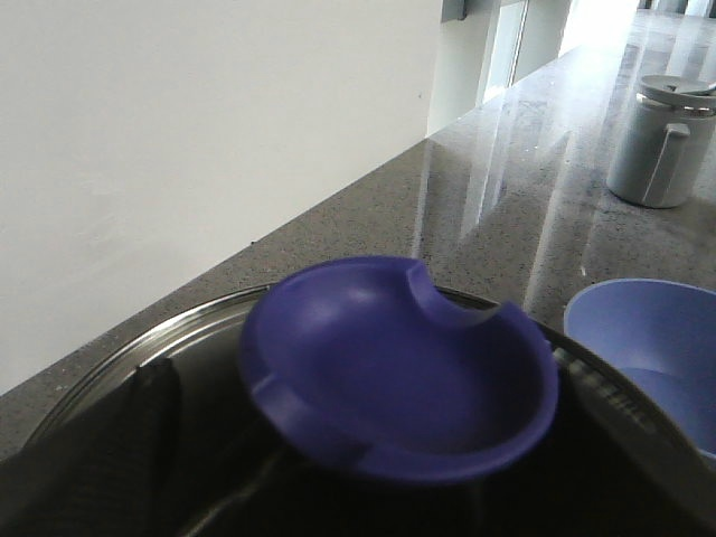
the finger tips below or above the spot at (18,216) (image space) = below
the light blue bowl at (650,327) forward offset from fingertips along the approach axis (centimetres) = 22.3
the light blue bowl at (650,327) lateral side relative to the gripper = right
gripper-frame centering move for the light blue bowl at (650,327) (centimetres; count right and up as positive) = (19.5, -10.6)
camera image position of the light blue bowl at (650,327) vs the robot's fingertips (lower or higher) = higher
